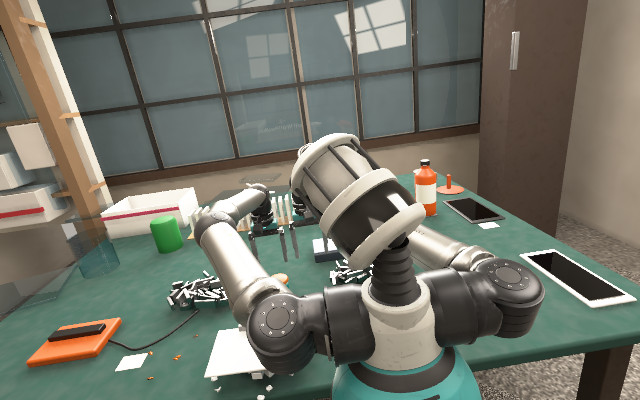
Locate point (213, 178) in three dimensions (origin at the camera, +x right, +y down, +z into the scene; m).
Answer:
(-1.065, -0.215, 3.117)

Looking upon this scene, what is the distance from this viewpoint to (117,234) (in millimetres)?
1772

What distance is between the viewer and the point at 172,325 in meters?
1.01

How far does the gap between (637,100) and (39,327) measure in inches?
138.81

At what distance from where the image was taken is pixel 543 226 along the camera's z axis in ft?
8.07

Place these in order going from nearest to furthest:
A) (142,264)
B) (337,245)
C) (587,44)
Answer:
(337,245)
(142,264)
(587,44)

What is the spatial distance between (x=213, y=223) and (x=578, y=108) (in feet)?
10.45

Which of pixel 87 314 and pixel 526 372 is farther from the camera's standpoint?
pixel 526 372

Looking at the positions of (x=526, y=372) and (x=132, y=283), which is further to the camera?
(x=526, y=372)

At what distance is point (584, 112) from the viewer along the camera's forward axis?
255.5cm

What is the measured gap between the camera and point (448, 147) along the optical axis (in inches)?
126.47

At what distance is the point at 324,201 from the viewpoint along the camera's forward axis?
1.479 feet

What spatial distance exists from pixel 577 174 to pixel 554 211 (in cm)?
59.1

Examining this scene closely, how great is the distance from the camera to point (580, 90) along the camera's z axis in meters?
2.56

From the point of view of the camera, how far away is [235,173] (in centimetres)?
311.9

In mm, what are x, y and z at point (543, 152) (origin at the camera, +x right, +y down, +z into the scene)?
(1617, -344, 2255)

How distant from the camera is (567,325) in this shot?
0.81 meters

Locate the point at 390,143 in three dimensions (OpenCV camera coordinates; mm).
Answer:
(697, -559, 3082)

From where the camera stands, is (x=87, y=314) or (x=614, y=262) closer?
(x=87, y=314)

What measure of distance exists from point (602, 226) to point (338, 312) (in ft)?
10.17

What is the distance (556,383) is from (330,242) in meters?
1.24

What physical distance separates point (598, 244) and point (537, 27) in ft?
5.54

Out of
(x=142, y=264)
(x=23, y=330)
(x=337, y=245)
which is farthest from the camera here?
(x=142, y=264)
